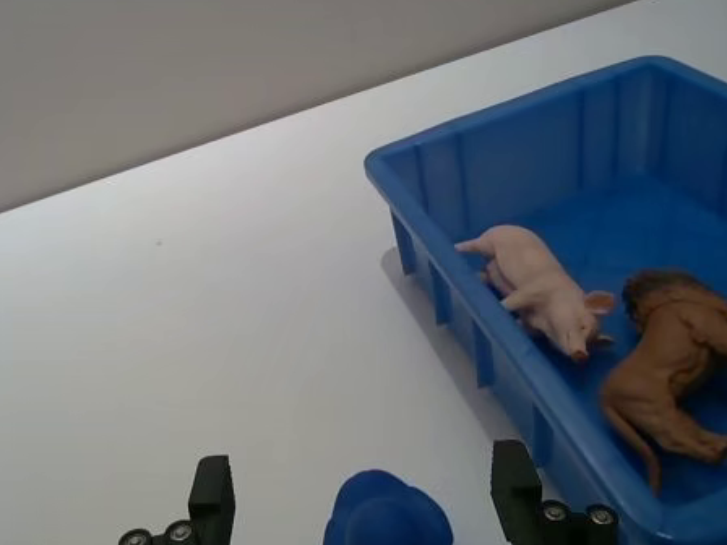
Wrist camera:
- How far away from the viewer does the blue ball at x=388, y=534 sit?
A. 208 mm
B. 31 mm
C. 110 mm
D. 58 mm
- A
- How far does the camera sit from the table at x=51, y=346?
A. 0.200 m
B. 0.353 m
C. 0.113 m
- B
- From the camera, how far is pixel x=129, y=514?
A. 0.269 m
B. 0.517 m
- A
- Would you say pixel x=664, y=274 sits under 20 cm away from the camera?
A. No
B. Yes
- A
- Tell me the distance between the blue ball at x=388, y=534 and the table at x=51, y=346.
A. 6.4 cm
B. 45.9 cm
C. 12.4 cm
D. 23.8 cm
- D
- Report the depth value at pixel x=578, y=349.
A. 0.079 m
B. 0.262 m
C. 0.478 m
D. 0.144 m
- B
